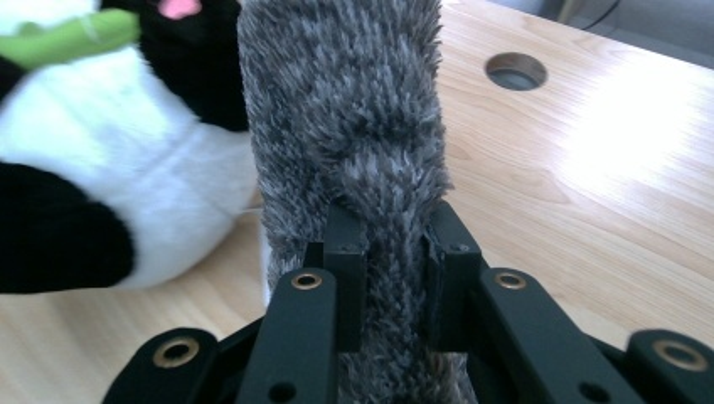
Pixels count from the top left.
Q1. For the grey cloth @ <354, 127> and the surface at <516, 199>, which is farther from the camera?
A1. the surface at <516, 199>

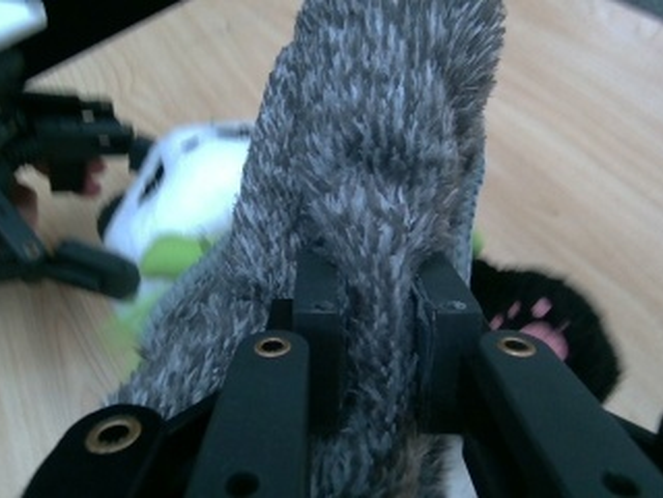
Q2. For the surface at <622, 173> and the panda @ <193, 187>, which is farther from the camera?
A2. the surface at <622, 173>

